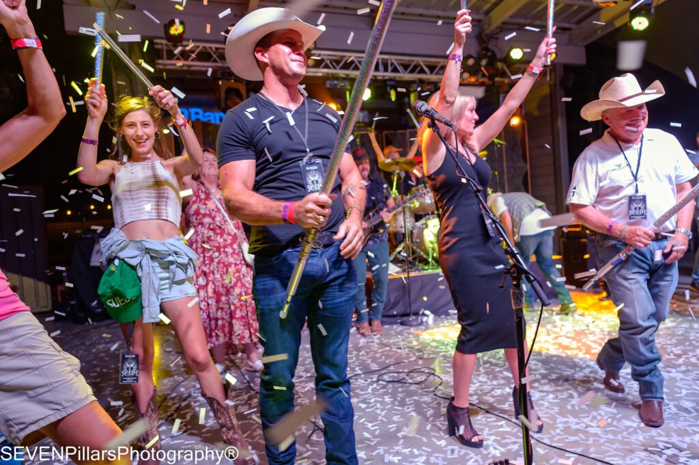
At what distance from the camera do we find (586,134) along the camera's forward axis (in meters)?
9.04

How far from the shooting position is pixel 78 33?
6.86 meters

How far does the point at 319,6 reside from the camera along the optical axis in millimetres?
7824

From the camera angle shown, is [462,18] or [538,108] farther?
[538,108]

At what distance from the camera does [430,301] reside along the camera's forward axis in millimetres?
5707

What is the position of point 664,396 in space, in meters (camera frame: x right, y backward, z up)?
(1.80, -2.82, -0.94)

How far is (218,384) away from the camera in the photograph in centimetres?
238

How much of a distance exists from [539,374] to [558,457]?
125 cm

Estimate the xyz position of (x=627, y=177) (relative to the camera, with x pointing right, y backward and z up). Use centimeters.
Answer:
(148, -262, 29)

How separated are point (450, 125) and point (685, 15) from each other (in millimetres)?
6859

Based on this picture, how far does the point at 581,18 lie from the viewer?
890cm

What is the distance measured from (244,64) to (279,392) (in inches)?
50.0

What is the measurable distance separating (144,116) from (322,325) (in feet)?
4.84

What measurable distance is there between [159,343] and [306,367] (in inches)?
78.6

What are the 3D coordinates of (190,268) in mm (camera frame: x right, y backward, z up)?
(-796, -2461, -177)

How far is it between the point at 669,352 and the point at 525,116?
7520mm

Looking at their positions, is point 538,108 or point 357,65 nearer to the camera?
point 357,65

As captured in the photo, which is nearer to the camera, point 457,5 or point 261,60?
point 261,60

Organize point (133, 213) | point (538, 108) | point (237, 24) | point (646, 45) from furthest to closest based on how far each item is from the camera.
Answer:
point (538, 108) → point (646, 45) → point (133, 213) → point (237, 24)

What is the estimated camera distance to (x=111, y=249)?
2.32 metres

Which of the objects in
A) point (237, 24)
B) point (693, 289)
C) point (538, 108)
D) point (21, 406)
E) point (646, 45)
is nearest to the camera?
point (21, 406)

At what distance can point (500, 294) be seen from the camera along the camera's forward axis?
93.1 inches

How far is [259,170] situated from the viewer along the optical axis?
1.81 metres
